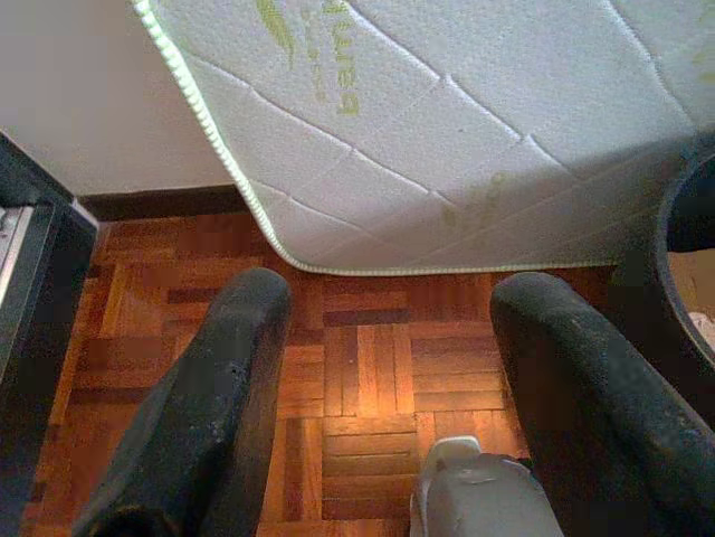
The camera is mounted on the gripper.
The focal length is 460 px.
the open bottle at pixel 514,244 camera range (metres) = not visible
